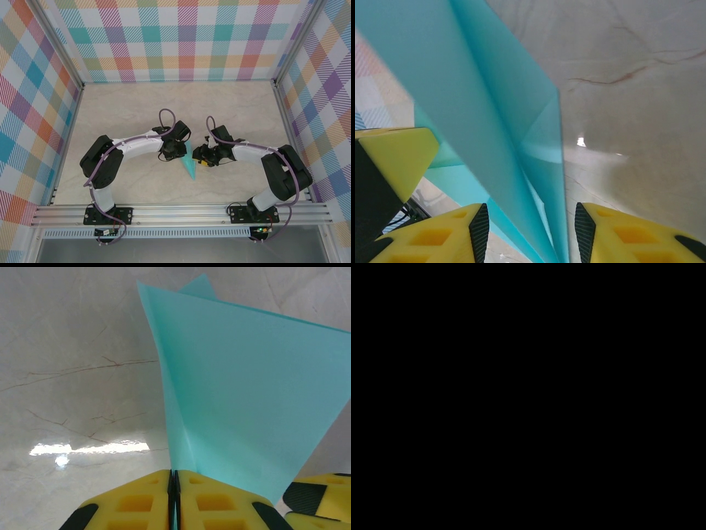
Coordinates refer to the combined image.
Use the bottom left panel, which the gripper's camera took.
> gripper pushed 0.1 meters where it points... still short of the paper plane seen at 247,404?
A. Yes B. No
B
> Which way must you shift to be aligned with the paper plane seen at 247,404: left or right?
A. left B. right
B
